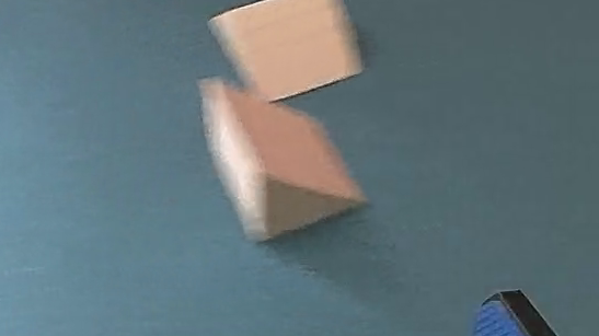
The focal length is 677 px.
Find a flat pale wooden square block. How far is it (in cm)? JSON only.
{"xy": [295, 40], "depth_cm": 18.8}
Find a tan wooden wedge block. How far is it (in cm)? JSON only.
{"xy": [281, 166], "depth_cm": 14.6}
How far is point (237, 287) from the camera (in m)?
0.150
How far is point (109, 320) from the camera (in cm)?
14.7
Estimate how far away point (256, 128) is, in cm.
15.0
